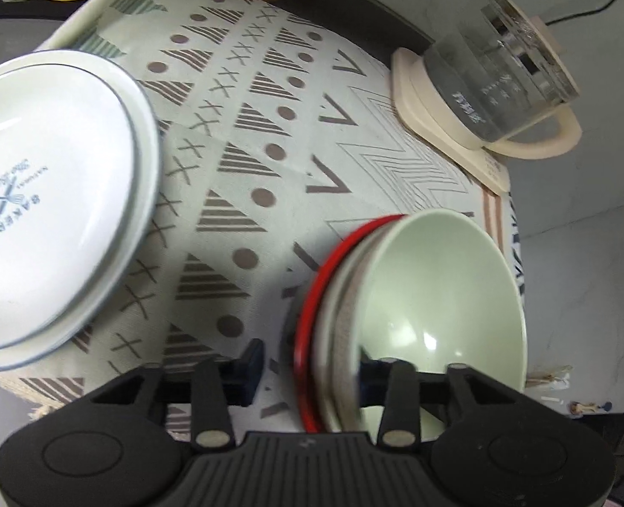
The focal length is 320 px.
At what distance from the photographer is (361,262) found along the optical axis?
13.0 centimetres

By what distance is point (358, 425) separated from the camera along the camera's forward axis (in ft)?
0.341

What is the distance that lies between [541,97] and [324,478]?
364 millimetres

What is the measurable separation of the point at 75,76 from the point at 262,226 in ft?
0.571

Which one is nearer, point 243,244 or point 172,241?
point 172,241

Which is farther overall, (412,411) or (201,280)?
(201,280)

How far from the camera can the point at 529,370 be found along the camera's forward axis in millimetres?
735

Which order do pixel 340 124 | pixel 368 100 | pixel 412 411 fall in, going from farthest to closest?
pixel 368 100
pixel 340 124
pixel 412 411

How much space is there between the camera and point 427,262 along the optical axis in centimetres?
19.1

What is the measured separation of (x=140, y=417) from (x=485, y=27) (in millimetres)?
380

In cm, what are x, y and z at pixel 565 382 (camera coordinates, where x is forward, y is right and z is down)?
(50.0, 57.8, 28.0)

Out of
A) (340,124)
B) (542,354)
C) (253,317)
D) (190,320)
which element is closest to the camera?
(190,320)

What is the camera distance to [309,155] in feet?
0.814

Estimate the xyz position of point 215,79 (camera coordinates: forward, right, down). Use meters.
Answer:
(0.225, -0.078, -0.144)

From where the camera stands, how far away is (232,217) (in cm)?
20.4

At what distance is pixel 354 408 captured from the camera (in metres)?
0.104

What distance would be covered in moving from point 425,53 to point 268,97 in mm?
208

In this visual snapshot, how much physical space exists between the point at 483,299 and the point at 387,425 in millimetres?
156

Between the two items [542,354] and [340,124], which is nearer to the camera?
[340,124]

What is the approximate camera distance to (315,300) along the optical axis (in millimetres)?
135

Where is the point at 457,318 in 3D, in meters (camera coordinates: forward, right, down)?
(0.197, 0.099, 0.043)

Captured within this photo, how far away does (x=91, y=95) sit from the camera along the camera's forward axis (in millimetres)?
151
